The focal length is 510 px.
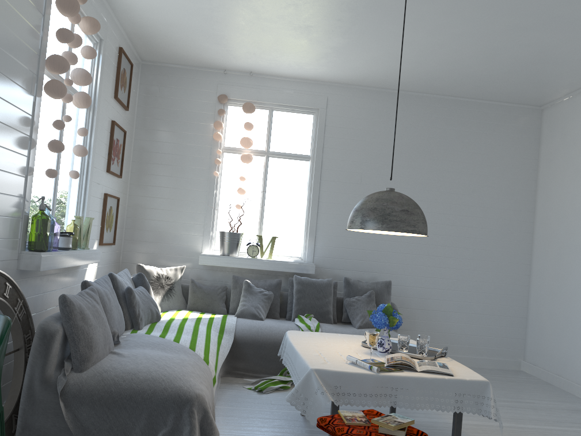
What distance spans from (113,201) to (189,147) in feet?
4.33

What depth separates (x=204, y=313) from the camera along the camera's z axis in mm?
6040

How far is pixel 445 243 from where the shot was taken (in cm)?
702

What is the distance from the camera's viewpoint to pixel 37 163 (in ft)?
13.2

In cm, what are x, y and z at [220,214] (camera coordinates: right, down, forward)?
(-93, -5, 685)

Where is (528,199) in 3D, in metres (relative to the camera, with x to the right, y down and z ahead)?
(3.33, -0.26, 7.15)

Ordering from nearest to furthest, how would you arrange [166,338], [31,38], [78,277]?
[31,38] < [166,338] < [78,277]

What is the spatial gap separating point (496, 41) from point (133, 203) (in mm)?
4677

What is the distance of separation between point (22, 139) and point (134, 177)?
3.14 meters

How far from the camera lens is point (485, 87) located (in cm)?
660

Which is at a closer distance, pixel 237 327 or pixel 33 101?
pixel 33 101

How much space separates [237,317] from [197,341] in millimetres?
1417

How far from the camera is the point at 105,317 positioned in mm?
3704

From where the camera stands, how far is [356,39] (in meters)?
5.47

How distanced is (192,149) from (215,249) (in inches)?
53.5

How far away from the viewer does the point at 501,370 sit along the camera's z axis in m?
6.90

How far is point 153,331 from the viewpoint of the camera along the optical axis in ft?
15.3

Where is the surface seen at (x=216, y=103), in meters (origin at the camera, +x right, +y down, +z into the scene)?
(-0.98, -1.53, 6.83)

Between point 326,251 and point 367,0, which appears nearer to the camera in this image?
point 367,0

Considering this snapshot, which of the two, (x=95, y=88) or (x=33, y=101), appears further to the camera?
(x=95, y=88)

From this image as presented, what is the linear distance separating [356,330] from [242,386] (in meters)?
1.50

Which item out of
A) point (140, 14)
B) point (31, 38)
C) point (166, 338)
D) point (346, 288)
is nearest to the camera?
point (31, 38)

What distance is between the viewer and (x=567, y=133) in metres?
6.56
